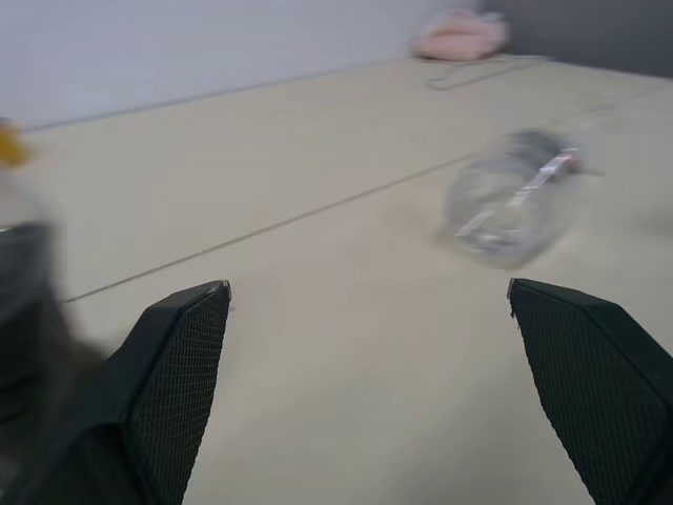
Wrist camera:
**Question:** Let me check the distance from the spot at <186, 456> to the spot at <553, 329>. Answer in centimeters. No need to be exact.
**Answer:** 7 cm

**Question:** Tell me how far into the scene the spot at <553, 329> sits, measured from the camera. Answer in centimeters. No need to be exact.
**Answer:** 8 cm

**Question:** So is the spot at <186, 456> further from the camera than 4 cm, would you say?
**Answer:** yep

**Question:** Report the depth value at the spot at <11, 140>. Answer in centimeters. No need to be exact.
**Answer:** 40 cm

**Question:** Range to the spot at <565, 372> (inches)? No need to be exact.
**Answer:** 3 in

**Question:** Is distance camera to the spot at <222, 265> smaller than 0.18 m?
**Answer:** nope

